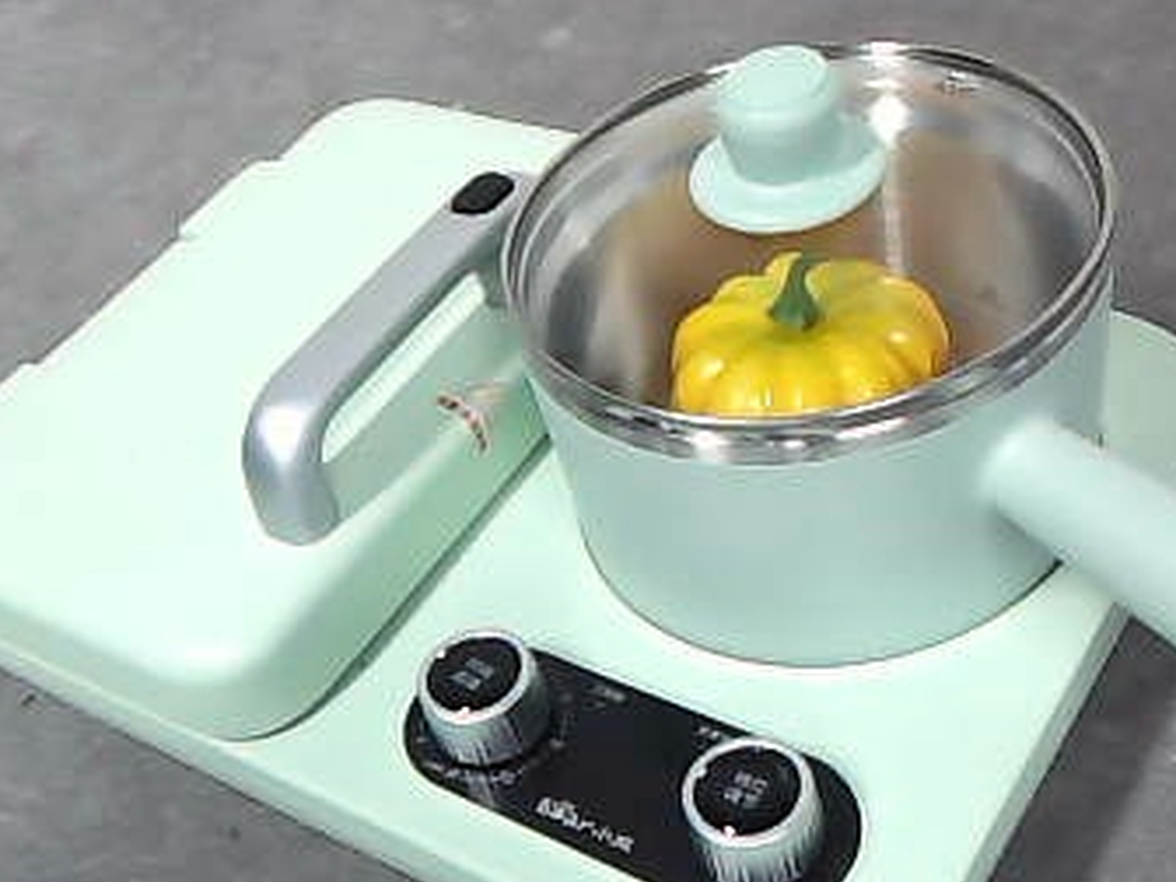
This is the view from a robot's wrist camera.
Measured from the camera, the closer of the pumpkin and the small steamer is the small steamer.
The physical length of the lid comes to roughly 15.3 cm.
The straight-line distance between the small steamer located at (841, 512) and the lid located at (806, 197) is 8.0 cm.
